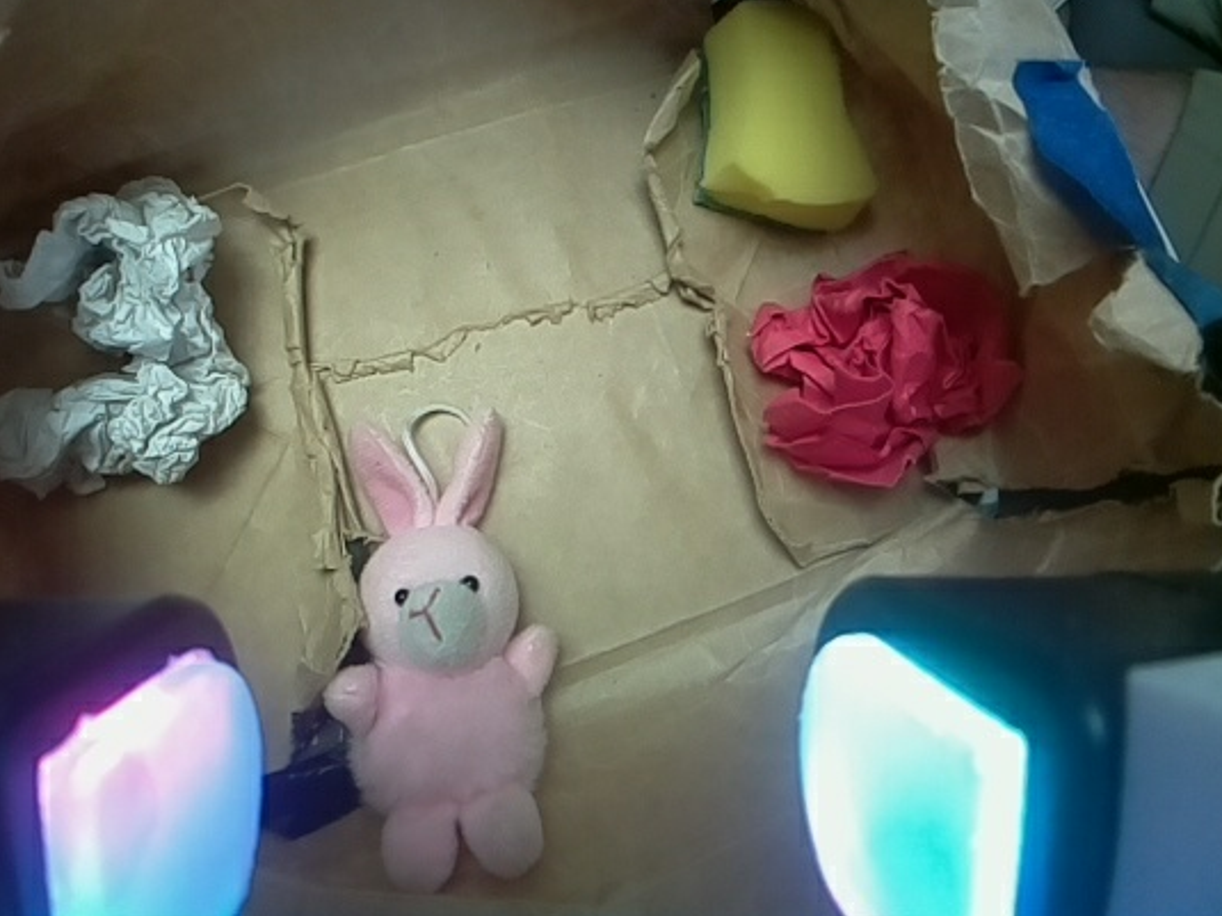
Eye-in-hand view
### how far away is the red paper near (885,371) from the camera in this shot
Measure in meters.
about 0.174 meters

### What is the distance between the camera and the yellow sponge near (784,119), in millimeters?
about 192 millimeters

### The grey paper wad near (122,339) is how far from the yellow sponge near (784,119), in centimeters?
about 17.0 centimeters

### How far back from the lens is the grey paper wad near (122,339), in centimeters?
about 16.6 centimeters

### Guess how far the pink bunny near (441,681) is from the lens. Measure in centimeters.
about 16.4 centimeters

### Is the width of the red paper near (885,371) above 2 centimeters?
yes

